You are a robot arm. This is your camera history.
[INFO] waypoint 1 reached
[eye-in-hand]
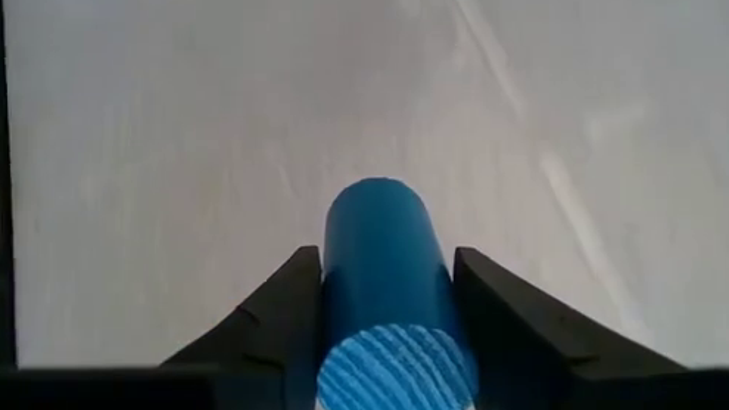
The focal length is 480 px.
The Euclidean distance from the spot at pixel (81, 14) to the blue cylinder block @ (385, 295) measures 367 millimetres.
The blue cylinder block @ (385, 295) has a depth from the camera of 84 millimetres.
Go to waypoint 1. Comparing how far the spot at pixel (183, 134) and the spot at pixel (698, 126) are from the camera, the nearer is the spot at pixel (698, 126).
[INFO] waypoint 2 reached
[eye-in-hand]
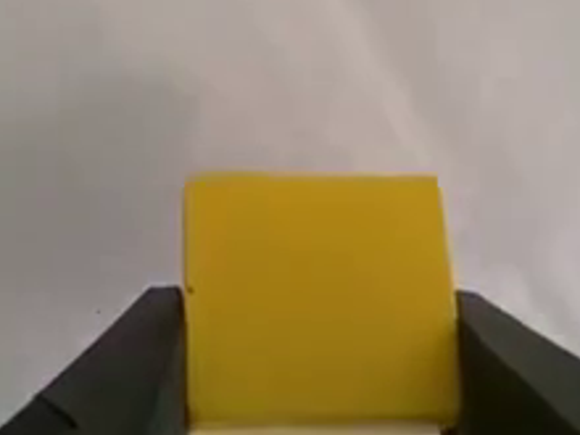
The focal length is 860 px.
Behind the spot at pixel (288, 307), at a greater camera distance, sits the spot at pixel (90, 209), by 102 millimetres.
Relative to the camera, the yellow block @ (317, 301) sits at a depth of 96 millimetres.
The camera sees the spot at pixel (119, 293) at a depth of 200 millimetres.
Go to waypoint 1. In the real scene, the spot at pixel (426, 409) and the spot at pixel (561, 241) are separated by 184 millimetres, point to point.
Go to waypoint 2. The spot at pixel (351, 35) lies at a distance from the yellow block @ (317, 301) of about 120 millimetres.
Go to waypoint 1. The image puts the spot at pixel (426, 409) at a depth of 84 millimetres.
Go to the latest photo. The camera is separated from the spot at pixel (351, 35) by 203 millimetres.
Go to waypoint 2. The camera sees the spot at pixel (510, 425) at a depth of 83 millimetres.
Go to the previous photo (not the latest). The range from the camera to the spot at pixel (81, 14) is 336 millimetres.
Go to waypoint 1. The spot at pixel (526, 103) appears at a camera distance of 265 millimetres.
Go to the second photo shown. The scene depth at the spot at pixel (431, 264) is 98 millimetres.
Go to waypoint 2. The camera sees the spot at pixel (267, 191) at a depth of 99 millimetres.
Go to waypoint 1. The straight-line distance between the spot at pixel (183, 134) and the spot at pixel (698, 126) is 288 millimetres.
